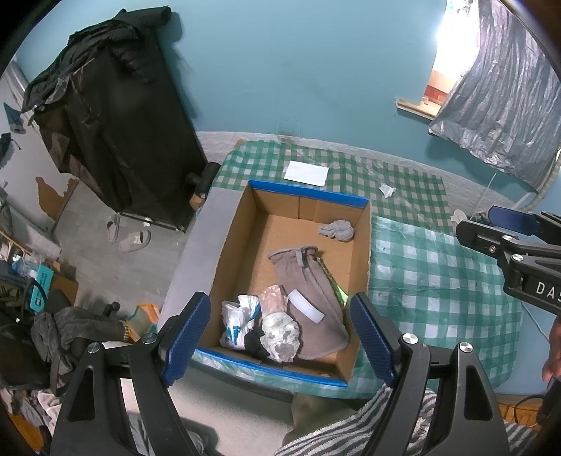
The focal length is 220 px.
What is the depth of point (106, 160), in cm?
62.1
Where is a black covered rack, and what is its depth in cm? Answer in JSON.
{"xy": [115, 133], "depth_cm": 56.2}
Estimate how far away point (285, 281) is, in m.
0.355
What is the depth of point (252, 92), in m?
0.804
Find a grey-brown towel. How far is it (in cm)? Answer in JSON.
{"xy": [308, 280], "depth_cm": 35.3}
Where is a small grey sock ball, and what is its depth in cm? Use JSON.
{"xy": [337, 229], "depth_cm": 41.6}
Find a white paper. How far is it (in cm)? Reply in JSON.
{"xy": [306, 172], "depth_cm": 96.5}
